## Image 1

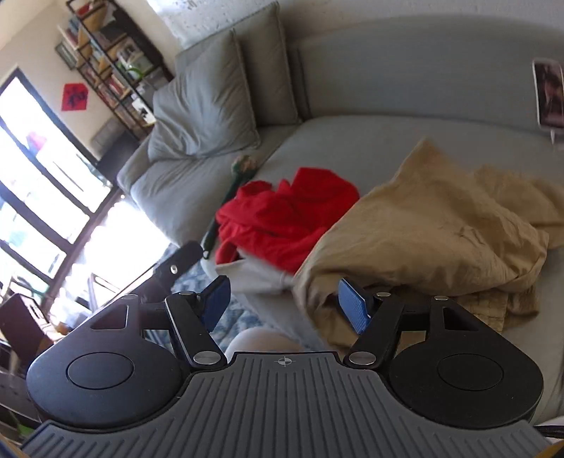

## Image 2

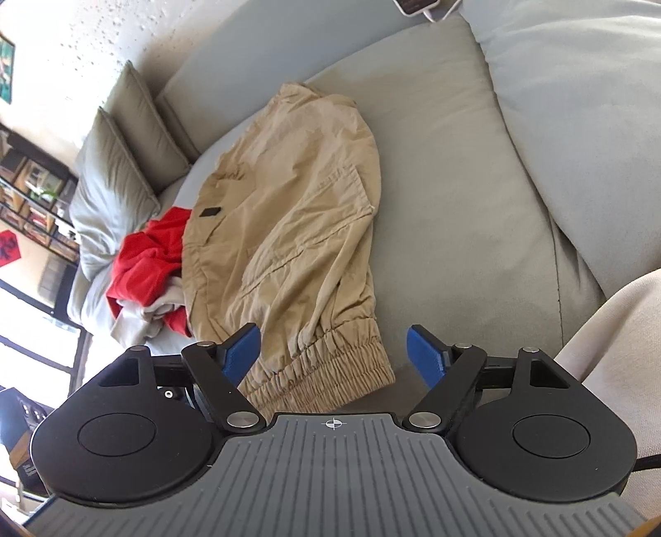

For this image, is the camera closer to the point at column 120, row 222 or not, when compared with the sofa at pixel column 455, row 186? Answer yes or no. No.
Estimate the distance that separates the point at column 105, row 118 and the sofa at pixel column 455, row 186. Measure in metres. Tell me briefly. 1.120 meters
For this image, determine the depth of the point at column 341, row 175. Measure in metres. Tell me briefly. Around 0.261 meters.
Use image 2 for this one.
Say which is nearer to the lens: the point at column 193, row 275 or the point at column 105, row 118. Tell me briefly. Closer: the point at column 193, row 275
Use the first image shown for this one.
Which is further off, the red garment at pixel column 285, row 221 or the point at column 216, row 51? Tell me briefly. The point at column 216, row 51 is more distant.
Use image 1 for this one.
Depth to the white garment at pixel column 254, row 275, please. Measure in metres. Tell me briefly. About 0.447 meters.
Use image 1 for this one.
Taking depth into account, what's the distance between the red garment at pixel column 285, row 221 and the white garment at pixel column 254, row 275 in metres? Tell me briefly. 0.109 meters or so.
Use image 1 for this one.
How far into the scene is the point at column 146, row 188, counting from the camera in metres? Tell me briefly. Close to 1.194 meters.
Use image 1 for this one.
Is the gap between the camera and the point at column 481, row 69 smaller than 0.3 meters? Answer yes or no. No.
